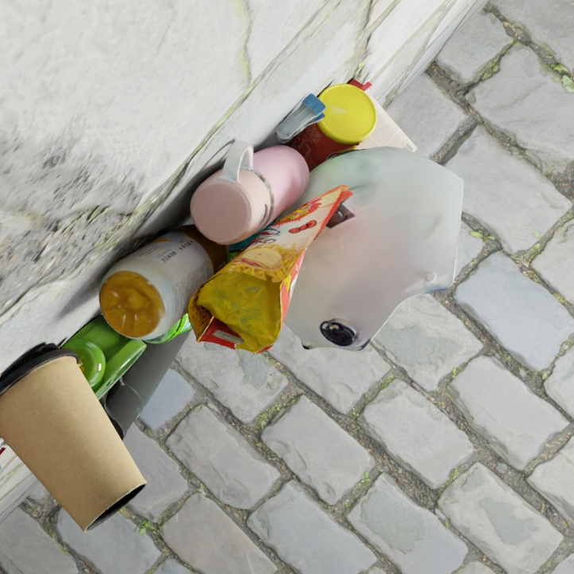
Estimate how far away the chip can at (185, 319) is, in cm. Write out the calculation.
Edge pixels: (242, 248), (153, 344)
Real size parallel to the image plane ~ 14.2 cm
Apparent size = sqrt((242 - 153)**2 + (344 - 248)**2) = 131 px
Focal length ~ 730 px
Depth = focal length * real size / apparent size = 730 * 14.2 / 131 = 79.1 cm
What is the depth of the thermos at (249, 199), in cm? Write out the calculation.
Edge pixels: (285, 145), (209, 240)
Real size parallel to the image plane ~ 11.2 cm
Apparent size = sqrt((285 - 209)**2 + (240 - 145)**2) = 122 px
Depth = focal length * real size / apparent size = 730 * 11.2 / 122 = 67.0 cm
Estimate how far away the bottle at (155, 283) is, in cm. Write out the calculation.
Edge pixels: (196, 228), (115, 330)
Real size parallel to the image plane ~ 11.5 cm
Apparent size = sqrt((196 - 115)**2 + (330 - 228)**2) = 130 px
Depth = focal length * real size / apparent size = 730 * 11.5 / 130 = 64.6 cm
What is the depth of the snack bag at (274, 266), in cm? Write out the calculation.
Edge pixels: (201, 342), (352, 191)
Real size parallel to the image plane ~ 18.9 cm
Apparent size = sqrt((352 - 201)**2 + (342 - 191)**2) = 214 px
Depth = focal length * real size / apparent size = 730 * 18.9 / 214 = 64.5 cm
